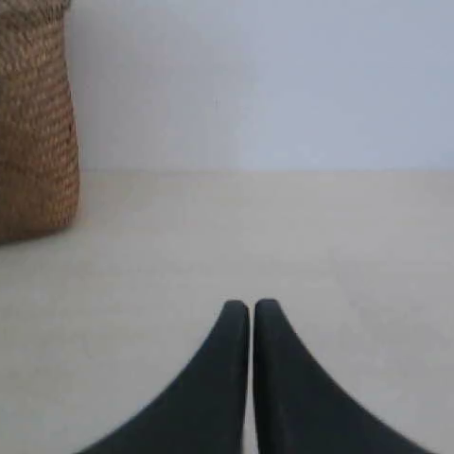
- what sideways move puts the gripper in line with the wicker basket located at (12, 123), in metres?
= left 0.229
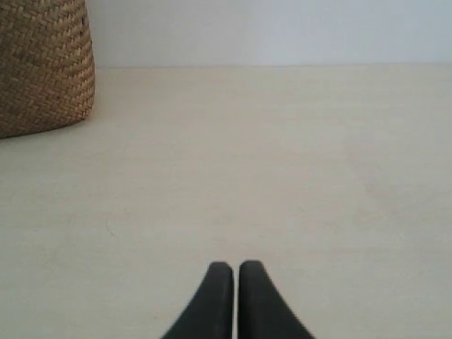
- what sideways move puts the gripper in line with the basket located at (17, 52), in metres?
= left 0.215
